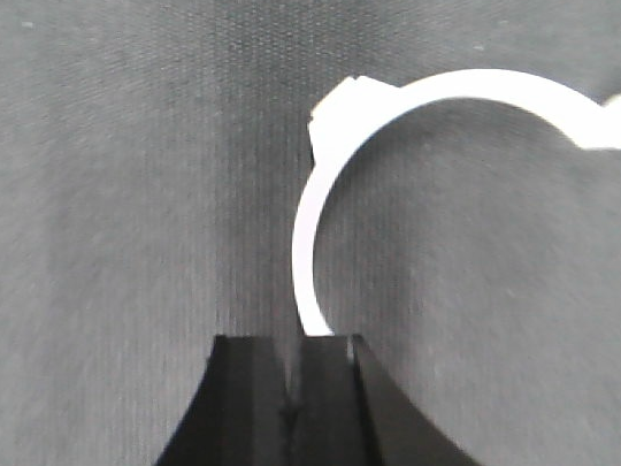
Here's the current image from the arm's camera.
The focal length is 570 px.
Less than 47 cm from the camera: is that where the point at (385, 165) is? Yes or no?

Yes.

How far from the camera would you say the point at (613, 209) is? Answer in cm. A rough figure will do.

The point at (613, 209) sits about 20 cm away.

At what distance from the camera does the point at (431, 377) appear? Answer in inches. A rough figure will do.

It's roughly 8 in from the lens.

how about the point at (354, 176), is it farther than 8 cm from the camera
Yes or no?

Yes.

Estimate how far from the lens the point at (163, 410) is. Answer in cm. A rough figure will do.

Around 21 cm.

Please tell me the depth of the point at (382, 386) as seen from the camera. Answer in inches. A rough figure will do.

Close to 4 in.

